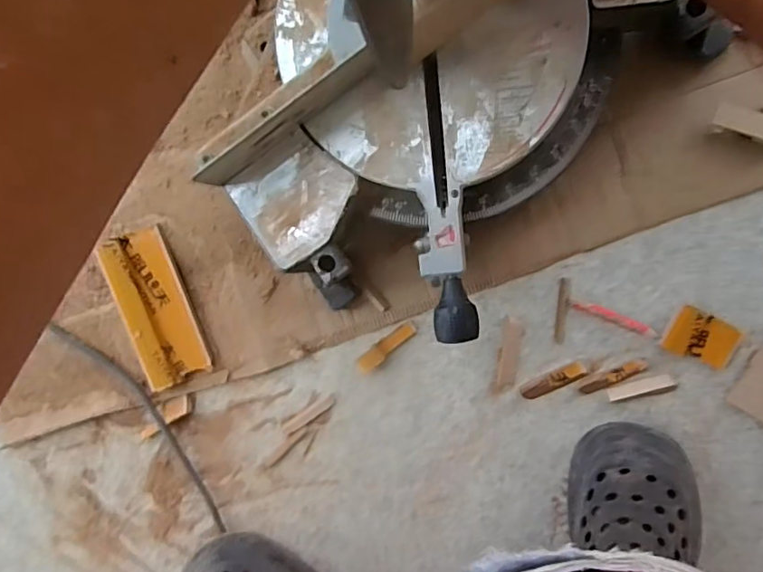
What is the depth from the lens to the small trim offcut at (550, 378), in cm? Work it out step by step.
Opposite edges: (520, 395), (588, 366)
True span parallel to the image plane ≈ 7.5 cm
Span in pixels = √((588 − 520)² + (395 − 366)²) = 74 px
Focal length ≈ 550 px
Distance = focal length × true span ÷ span in pixels = 550 × 7.5 ÷ 74 = 55.7 cm
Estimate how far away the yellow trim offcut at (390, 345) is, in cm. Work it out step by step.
Opposite edges: (360, 371), (412, 324)
True span parallel to the image plane ≈ 7.3 cm
Span in pixels = √((412 − 360)² + (371 − 324)²) = 70 px
Distance = focal length × true span ÷ span in pixels = 550 × 7.3 ÷ 70 = 57.4 cm
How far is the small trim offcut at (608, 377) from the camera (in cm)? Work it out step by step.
Opposite edges: (577, 390), (645, 362)
True span parallel to the image plane ≈ 7.5 cm
Span in pixels = √((645 − 577)² + (390 − 362)²) = 74 px
Distance = focal length × true span ÷ span in pixels = 550 × 7.5 ÷ 74 = 55.7 cm
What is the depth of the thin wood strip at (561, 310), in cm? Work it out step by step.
Opposite edges: (566, 277), (559, 344)
True span parallel to the image plane ≈ 6.8 cm
Span in pixels = √((566 − 559)² + (344 − 277)²) = 67 px
Distance = focal length × true span ÷ span in pixels = 550 × 6.8 ÷ 67 = 55.8 cm
